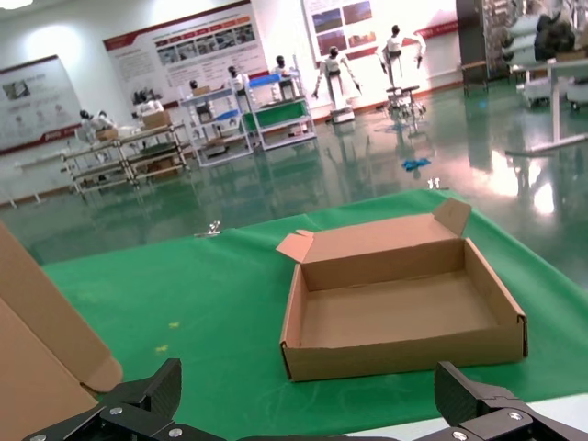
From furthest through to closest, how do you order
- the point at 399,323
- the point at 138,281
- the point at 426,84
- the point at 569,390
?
the point at 426,84, the point at 138,281, the point at 399,323, the point at 569,390

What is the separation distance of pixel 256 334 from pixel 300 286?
3.69 inches

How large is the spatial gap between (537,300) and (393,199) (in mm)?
444

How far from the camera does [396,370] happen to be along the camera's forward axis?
15.34 inches

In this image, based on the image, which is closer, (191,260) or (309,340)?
(309,340)

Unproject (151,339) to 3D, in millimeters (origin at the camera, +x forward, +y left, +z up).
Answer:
(557, 225, -182)

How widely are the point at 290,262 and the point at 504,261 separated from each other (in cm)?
36.9

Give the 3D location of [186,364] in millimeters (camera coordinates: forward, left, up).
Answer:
(483, 147, -191)

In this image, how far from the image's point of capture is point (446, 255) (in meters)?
0.52

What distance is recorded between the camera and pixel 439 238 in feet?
1.73

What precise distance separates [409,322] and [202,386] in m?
0.27

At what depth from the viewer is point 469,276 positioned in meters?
0.51

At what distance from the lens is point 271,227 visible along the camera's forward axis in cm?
89.1

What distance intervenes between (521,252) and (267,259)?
0.45 m

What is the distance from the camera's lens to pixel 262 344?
0.49 metres

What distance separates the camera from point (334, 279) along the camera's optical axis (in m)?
0.56

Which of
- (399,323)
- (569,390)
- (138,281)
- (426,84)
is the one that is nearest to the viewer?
(569,390)

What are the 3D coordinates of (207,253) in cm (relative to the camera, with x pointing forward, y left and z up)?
(84.5, 20.8, -7.1)

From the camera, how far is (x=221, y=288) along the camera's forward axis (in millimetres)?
666

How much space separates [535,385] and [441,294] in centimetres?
16.8

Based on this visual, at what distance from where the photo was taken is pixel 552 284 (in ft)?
1.49

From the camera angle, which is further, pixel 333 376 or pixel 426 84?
pixel 426 84
